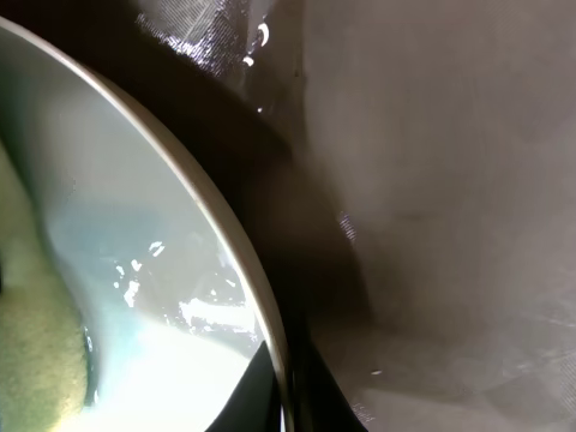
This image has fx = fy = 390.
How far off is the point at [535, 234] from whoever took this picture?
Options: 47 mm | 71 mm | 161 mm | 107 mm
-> 71 mm
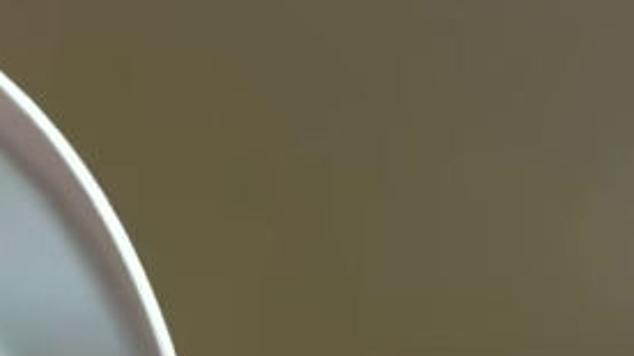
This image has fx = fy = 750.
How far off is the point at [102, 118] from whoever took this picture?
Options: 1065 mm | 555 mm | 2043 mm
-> 555 mm
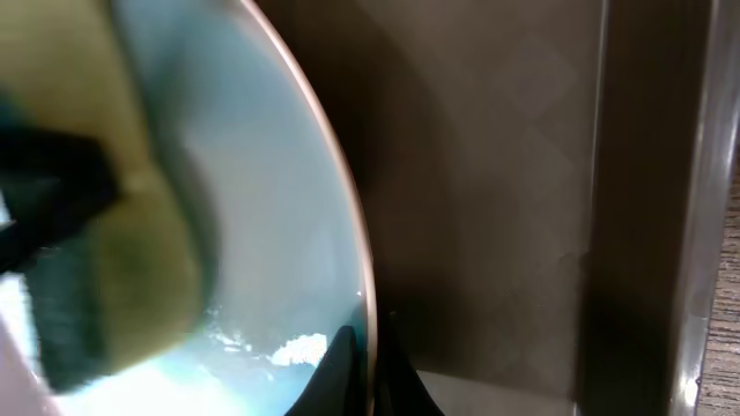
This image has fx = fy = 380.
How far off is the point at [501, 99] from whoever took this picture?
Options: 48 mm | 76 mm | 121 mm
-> 76 mm
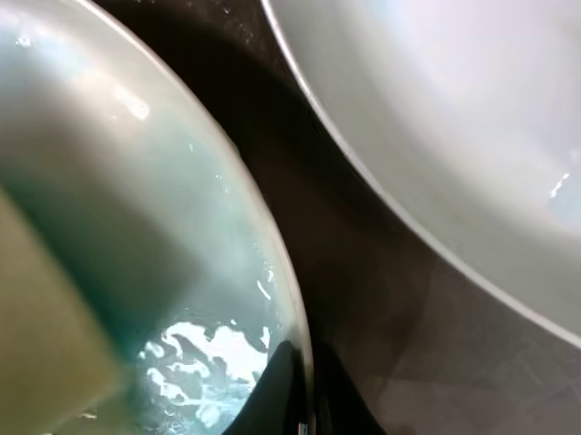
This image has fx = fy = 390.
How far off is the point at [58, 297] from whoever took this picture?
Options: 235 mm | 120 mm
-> 120 mm
